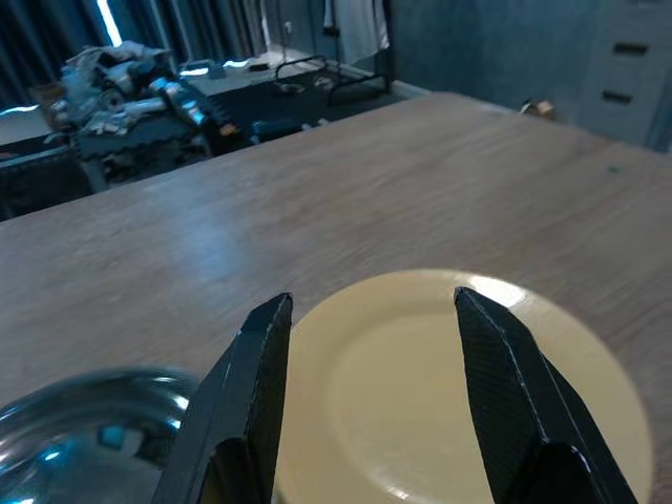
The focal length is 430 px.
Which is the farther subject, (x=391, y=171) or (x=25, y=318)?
(x=391, y=171)

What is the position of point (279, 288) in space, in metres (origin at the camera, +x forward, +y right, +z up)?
(0.334, -0.047, -0.027)

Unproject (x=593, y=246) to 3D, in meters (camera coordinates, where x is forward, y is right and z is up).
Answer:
(0.347, 0.205, 0.005)

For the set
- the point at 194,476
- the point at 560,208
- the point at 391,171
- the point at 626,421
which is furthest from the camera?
the point at 391,171

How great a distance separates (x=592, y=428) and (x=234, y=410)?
56 millimetres

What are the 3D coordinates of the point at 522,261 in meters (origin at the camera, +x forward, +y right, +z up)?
(0.337, 0.143, -0.007)

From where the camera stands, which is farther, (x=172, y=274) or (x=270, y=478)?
(x=172, y=274)

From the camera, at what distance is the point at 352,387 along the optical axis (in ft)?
0.822

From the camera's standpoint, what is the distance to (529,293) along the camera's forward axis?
299mm

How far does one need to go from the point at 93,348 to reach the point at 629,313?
0.367 metres

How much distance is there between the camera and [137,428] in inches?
7.62

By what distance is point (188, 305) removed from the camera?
328 millimetres

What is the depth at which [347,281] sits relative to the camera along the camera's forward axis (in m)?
0.333

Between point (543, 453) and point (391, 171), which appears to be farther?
point (391, 171)

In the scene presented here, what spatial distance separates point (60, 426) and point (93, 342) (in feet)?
0.410

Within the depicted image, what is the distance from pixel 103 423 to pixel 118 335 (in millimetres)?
128

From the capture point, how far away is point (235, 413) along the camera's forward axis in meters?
0.068

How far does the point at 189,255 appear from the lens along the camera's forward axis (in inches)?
15.06

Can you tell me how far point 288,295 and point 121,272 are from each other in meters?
0.319

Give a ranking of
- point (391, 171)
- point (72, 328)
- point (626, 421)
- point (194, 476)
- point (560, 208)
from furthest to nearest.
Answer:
1. point (391, 171)
2. point (560, 208)
3. point (72, 328)
4. point (626, 421)
5. point (194, 476)

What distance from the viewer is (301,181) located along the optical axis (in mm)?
483

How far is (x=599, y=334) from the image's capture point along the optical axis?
0.892 ft

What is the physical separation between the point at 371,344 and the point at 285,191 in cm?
24.1
